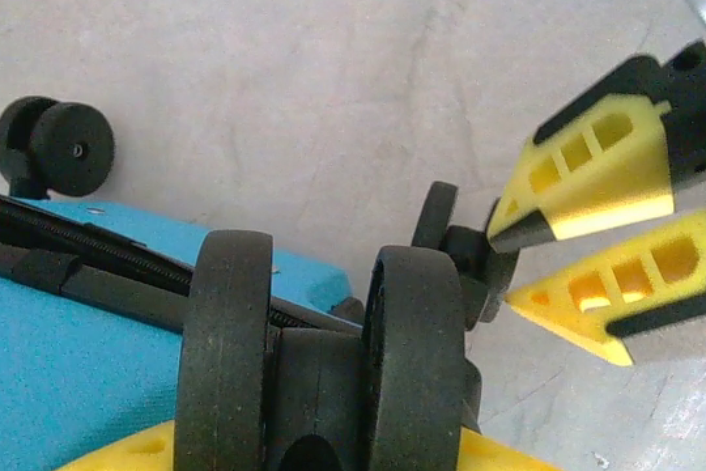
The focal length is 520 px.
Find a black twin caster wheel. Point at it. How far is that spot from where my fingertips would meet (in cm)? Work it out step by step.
Where the fingertips would meet: at (309, 459), depth ~ 9.3 cm
Black twin caster wheel: at (52, 144), depth ~ 29.4 cm
Forward = object depth - fingertip depth = 29.4 - 9.3 = 20.1 cm
Right of the fingertips ~ -14.6 cm
Down from the fingertips ~ -10.5 cm
Distance = sqrt(forward**2 + right**2 + down**2) = sqrt(20.1**2 + (-14.6)**2 + (-10.5)**2) = 27.0 cm
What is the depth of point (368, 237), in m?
0.310
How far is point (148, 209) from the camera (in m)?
0.350
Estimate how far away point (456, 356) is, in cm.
7.1
